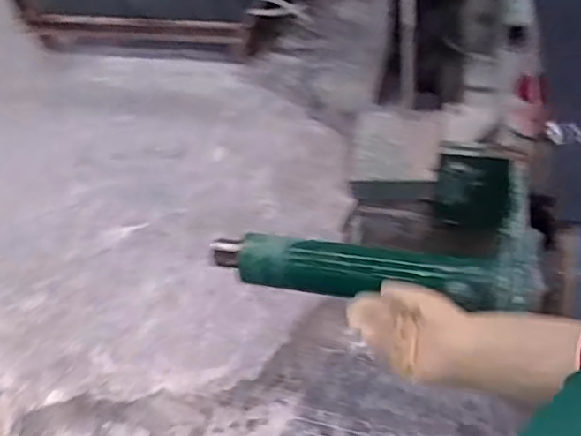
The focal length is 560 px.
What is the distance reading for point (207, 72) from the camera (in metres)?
2.705

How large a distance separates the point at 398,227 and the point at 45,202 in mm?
1327

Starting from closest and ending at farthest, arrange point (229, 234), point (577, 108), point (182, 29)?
point (577, 108) < point (229, 234) < point (182, 29)

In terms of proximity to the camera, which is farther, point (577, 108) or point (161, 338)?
point (161, 338)

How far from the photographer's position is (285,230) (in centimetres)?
191.4

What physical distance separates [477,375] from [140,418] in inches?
45.05

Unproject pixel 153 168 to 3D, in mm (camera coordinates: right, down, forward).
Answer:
(-525, -191, 2153)

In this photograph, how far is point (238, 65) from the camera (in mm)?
2743

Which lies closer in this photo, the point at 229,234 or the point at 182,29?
the point at 229,234

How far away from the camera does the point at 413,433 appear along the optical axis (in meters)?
1.343

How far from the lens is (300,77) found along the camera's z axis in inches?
103.21

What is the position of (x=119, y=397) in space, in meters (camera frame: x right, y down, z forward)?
(-0.458, 0.481, 1.511)

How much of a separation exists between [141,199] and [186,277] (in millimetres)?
427

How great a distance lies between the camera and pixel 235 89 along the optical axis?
8.272 feet

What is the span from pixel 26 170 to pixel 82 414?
989 millimetres

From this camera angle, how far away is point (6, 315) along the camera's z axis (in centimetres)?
168.9

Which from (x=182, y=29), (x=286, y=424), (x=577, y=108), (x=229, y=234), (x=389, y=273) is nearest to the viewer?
(x=389, y=273)

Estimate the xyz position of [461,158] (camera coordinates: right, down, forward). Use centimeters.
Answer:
(28.3, -9.9, 94.0)

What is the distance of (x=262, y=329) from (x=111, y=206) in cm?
76.7

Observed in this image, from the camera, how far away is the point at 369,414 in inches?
55.05

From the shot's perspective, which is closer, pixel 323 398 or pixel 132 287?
pixel 323 398

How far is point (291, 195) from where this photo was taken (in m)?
1.993

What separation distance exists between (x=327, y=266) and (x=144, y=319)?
2.979ft
